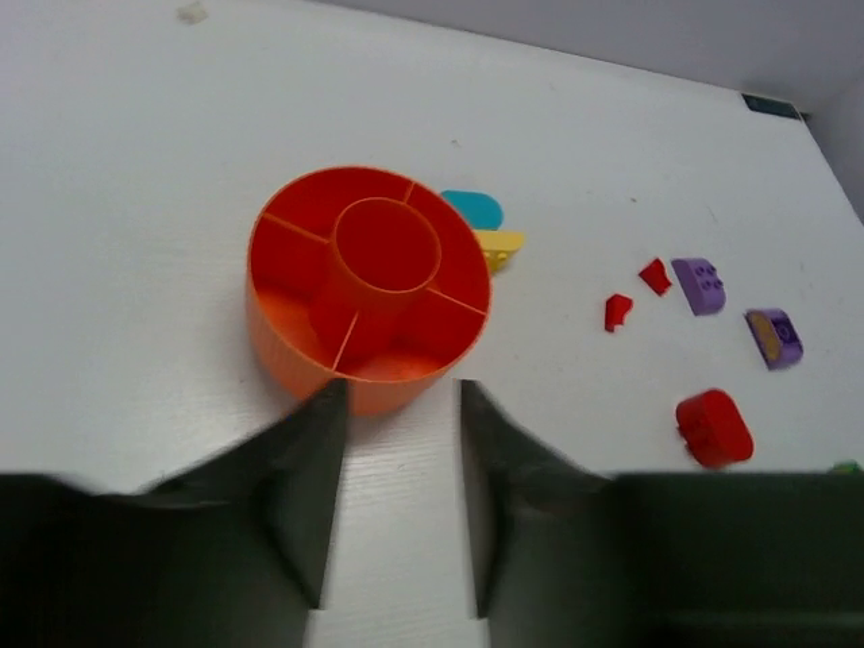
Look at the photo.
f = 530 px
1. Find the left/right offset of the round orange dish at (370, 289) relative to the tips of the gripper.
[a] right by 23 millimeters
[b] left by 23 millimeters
[b] left by 23 millimeters
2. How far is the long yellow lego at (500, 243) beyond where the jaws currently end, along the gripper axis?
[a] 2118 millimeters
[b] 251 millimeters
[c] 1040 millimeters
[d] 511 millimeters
[b] 251 millimeters
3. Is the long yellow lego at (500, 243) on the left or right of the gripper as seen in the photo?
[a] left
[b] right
[b] right
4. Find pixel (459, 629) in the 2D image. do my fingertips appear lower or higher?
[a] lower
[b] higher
[b] higher
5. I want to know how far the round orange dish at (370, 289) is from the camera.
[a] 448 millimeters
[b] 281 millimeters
[b] 281 millimeters
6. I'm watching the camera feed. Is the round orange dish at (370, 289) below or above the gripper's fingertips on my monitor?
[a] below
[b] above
[b] above
